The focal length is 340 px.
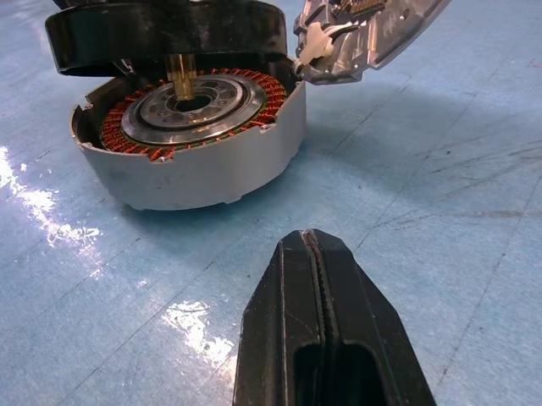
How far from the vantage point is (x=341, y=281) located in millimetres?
72

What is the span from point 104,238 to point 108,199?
0.081ft

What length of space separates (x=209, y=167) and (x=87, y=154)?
4.6 centimetres

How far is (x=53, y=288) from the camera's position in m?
0.119

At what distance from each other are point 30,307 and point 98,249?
0.028m

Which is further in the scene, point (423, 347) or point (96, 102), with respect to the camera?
point (96, 102)

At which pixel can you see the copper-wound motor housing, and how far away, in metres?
[191,161], 0.109 metres

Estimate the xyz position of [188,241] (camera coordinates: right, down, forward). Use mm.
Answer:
(-29, 14, 126)

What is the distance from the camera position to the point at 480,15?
0.233 meters

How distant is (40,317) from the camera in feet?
0.366

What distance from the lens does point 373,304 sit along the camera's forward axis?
67mm

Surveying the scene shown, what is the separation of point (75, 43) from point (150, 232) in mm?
69

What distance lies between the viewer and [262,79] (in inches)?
5.62

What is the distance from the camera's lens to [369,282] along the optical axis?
74mm

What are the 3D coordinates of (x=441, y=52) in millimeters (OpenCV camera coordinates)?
(108, -93, 203)

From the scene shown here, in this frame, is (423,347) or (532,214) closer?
(423,347)

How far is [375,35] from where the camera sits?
11.1 centimetres
